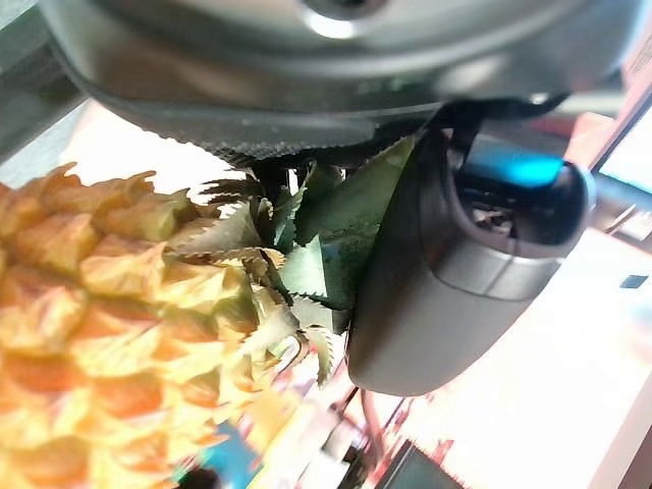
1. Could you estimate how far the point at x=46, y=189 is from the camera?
8 centimeters
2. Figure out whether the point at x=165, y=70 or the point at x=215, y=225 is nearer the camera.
the point at x=165, y=70
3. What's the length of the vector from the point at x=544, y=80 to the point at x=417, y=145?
2 centimeters
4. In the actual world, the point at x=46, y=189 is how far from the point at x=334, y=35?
9 centimeters
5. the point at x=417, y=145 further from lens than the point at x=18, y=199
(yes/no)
no
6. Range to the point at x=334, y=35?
4 centimeters
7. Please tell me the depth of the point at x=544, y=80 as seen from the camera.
5 centimeters
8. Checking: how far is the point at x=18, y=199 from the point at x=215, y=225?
6 centimeters
